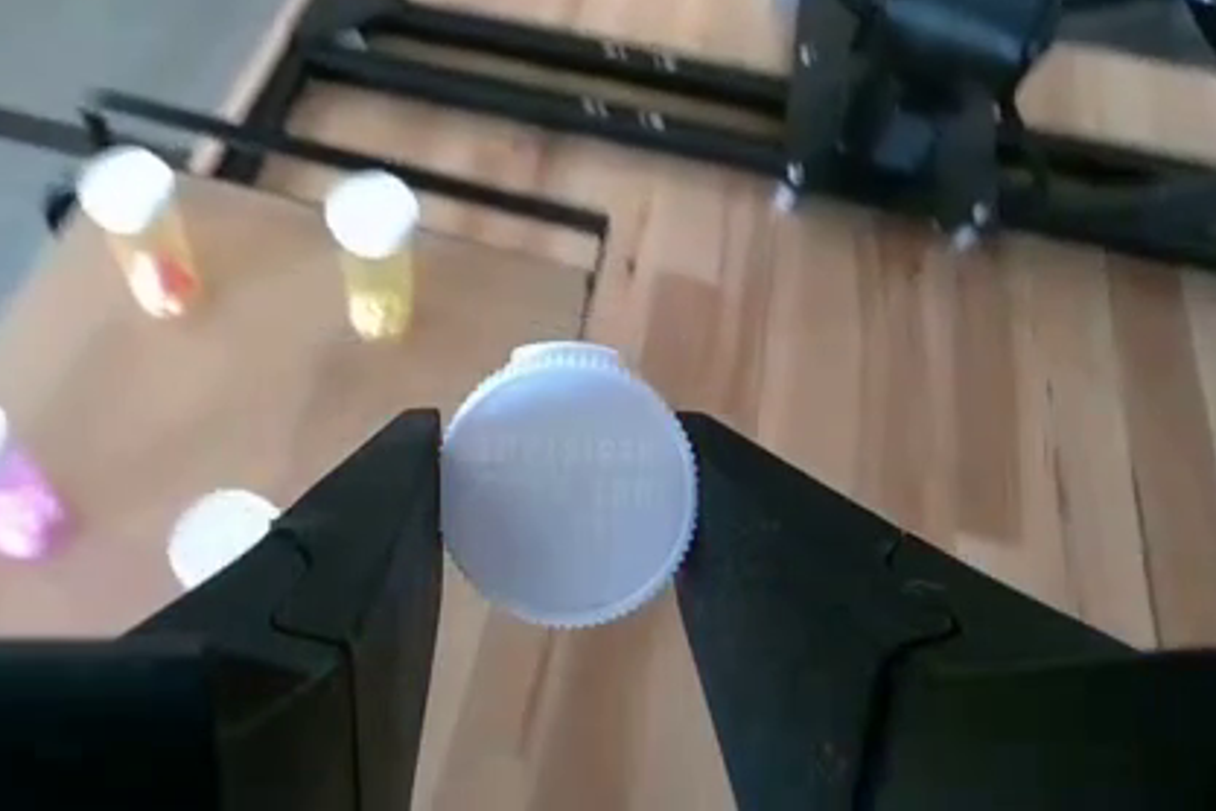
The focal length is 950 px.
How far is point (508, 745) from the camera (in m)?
0.39
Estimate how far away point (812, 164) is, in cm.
54.9
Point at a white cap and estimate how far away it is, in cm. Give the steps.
Position in the image: (371, 211)
Edge pixels: (325, 215), (418, 215)
Span in pixels = 418 - 325 = 93 px
Physical span ≈ 2.9 cm
Distance from the camera = focal length · physical span / span in pixels = 950 · 2.9 / 93 = 29.6 cm
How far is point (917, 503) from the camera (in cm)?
45.7
